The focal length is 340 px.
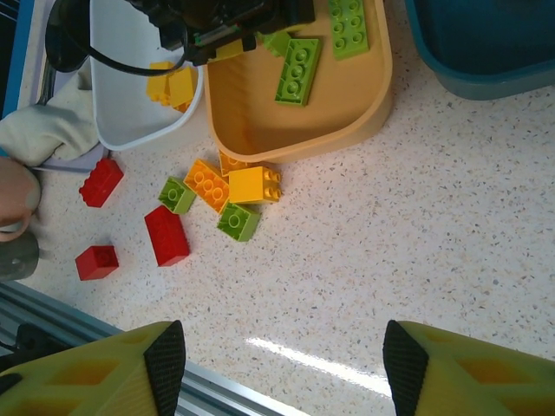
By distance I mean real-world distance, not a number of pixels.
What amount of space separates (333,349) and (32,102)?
0.619 meters

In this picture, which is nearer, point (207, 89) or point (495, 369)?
point (495, 369)

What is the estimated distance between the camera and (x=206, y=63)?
1.023 feet

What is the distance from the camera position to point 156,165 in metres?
0.429

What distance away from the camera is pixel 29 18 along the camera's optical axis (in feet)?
2.065

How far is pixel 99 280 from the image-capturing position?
1.518 feet

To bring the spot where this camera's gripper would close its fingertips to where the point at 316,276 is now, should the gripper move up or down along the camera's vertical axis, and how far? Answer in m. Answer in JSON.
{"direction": "down", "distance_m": 0.027}

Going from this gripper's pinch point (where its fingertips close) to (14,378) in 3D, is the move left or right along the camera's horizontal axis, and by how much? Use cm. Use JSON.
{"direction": "left", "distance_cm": 5.0}

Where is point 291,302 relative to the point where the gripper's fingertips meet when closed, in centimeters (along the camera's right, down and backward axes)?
(1.1, 5.3, -23.4)

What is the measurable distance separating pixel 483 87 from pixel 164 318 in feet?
1.266

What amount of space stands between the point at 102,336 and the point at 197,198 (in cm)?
24.2

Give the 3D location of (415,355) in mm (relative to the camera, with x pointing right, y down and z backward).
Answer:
(30, 31, -73)

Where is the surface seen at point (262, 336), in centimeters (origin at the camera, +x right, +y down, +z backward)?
(-1.6, 12.5, -33.9)

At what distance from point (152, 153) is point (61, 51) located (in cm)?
25.1

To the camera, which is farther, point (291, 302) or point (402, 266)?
point (291, 302)

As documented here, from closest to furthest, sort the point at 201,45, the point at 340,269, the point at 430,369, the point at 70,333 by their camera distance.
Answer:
the point at 430,369, the point at 201,45, the point at 340,269, the point at 70,333

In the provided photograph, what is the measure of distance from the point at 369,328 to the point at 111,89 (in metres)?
0.391

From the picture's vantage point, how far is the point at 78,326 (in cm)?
48.0

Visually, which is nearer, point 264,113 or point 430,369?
point 430,369

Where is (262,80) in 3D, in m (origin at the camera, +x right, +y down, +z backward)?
(-0.017, -0.139, -0.358)

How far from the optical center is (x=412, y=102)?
0.951ft

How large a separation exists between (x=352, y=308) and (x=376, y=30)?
0.250m

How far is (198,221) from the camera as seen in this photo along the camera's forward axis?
0.390 meters

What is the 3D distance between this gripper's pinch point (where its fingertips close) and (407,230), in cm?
21.9

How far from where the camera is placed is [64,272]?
502mm

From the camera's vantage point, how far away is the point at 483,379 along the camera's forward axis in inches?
2.73

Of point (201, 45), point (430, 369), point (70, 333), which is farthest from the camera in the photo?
point (70, 333)
